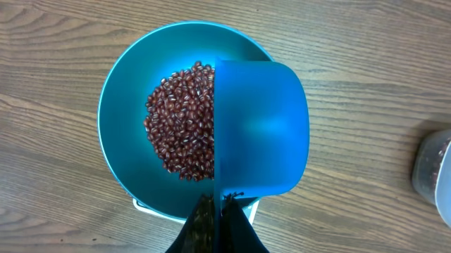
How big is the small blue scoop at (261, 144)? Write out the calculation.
Physical span ≈ 6.2 cm
Edge pixels: (261, 61), (261, 196)
Span in the image = 196 − 61 = 135 px
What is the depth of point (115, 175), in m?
0.196
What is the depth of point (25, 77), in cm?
31.1
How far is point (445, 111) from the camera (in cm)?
26.6
